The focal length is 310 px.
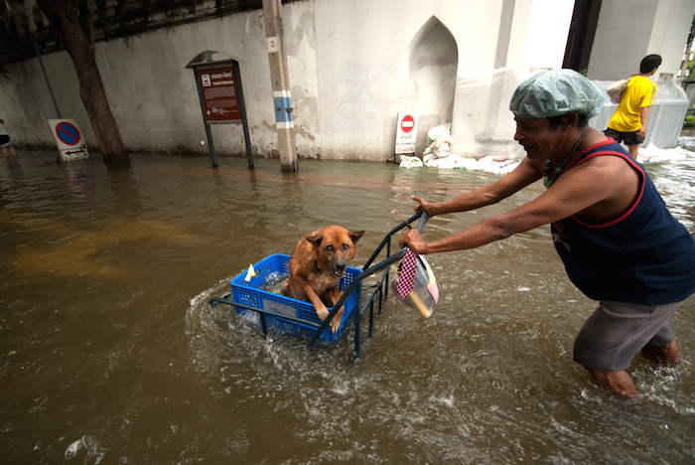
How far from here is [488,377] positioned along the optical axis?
7.62 ft

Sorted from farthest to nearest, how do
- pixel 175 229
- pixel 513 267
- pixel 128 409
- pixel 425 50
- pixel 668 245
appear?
pixel 425 50
pixel 175 229
pixel 513 267
pixel 128 409
pixel 668 245

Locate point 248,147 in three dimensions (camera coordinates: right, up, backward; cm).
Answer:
(-319, 274, -1012)

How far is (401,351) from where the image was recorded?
8.44 feet

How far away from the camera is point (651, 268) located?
5.55 ft

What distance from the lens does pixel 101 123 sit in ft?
37.3

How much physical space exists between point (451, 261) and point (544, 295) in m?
1.08

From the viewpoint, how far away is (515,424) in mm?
1961

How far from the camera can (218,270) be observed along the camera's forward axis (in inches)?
151

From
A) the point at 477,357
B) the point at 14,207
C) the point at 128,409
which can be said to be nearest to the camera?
the point at 128,409

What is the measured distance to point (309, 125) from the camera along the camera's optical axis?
1185cm

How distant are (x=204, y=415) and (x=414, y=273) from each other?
1613mm

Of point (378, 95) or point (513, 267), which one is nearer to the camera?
point (513, 267)

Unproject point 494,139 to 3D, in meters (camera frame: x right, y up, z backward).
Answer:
(4.47, 2.81, -9.50)

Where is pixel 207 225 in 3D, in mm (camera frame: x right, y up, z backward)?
(-2380, 126, -5312)

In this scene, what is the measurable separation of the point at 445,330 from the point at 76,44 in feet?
46.3

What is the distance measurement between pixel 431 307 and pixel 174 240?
13.5 feet

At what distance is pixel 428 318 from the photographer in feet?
9.78

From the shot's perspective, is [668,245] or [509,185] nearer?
[668,245]

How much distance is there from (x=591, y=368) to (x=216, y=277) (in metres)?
3.53

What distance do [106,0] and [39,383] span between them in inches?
704

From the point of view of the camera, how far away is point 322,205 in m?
6.30

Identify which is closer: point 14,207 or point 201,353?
point 201,353
